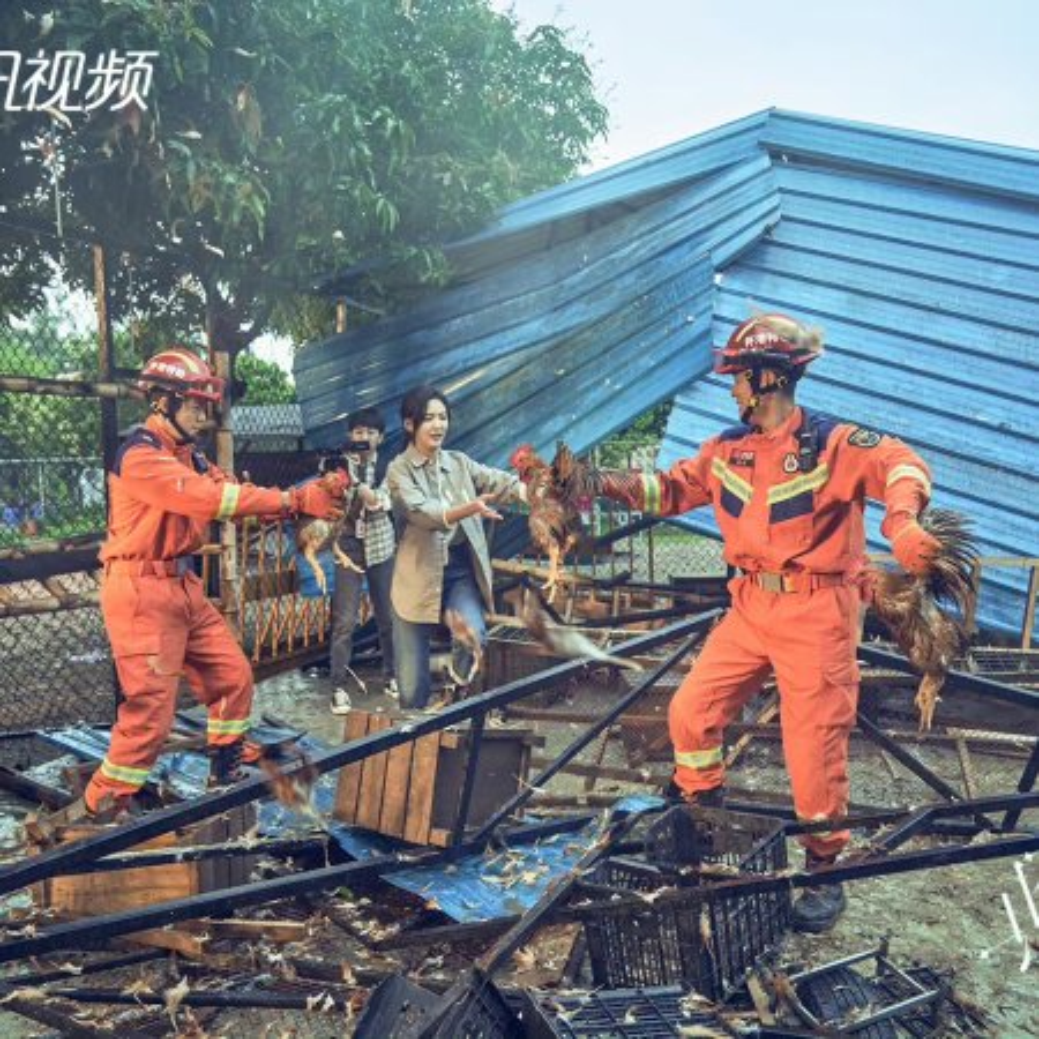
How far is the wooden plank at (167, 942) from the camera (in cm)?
368.3
